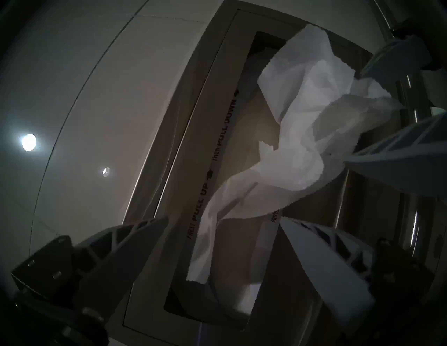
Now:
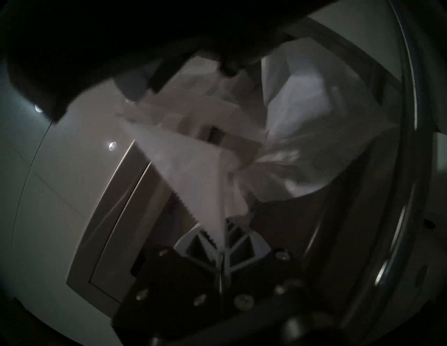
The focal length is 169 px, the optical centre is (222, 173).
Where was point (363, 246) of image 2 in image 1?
[386, 234]
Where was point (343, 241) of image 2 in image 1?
[364, 231]
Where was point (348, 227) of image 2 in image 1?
[368, 217]
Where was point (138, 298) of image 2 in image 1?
on the gripper
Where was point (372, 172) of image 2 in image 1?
hidden
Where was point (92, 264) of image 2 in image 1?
[121, 308]
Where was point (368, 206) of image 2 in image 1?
[382, 193]
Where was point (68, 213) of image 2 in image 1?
hidden
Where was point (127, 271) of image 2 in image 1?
[161, 308]
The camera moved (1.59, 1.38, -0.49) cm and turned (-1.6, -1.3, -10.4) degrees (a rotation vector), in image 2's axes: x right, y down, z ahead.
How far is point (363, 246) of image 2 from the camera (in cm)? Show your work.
In image 1: (386, 234)
Lens distortion: too large to triangulate
Estimated depth ≈ 13.6 cm
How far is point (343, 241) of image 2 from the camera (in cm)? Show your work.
In image 1: (364, 231)
Lens distortion: too large to triangulate
Estimated depth ≈ 16.7 cm
